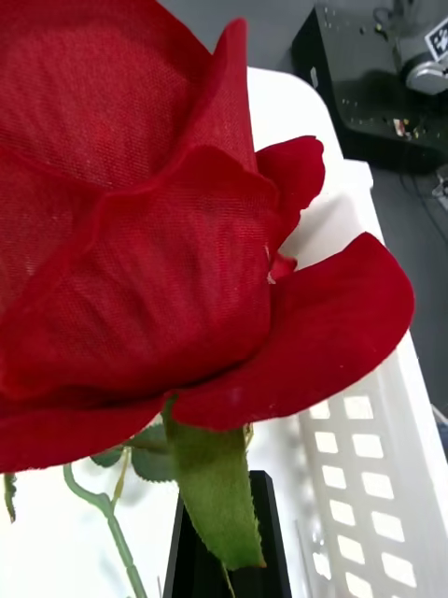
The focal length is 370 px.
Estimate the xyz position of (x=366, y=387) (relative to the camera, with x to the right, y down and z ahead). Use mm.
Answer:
(97, 58, 242)

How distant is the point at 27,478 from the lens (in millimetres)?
222

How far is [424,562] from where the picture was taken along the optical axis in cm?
21.0

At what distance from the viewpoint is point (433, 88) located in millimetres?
1437

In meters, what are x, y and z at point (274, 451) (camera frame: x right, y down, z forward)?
(0.043, 0.118, 0.284)

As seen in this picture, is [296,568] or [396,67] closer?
[296,568]

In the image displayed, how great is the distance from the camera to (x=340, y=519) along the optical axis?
0.876 feet

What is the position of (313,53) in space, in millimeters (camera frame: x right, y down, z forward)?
(384, -1007, 1483)

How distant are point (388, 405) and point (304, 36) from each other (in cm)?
178.8

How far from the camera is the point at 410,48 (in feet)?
4.373

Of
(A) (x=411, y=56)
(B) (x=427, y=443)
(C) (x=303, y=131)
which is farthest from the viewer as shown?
(A) (x=411, y=56)

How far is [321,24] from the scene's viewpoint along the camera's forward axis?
57.13 inches

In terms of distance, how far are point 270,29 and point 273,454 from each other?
6.381 ft

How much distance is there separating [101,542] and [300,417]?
0.550 feet

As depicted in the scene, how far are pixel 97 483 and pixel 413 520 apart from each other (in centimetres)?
19.5

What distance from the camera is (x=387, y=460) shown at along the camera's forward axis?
0.230 metres

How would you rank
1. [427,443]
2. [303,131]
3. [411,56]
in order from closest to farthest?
[427,443], [303,131], [411,56]

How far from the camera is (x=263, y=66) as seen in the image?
5.150 ft

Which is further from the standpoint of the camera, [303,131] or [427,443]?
[303,131]

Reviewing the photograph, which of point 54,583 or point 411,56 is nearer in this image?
point 54,583

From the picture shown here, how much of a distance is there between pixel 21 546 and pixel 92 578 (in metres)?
0.047

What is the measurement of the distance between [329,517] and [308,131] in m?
0.375

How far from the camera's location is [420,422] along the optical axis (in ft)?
0.705
